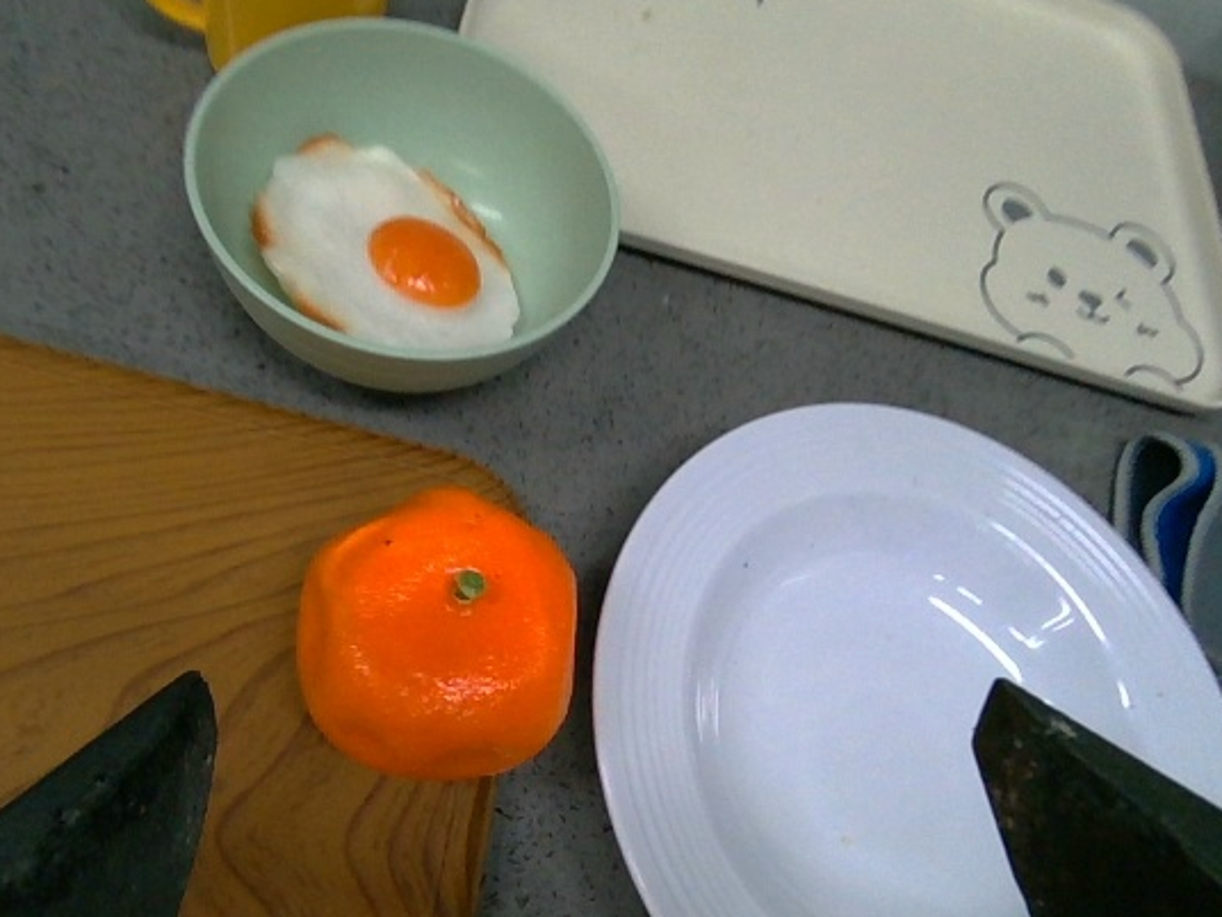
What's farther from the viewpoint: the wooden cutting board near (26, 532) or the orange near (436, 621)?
The wooden cutting board
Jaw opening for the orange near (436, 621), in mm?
Roughly 68 millimetres
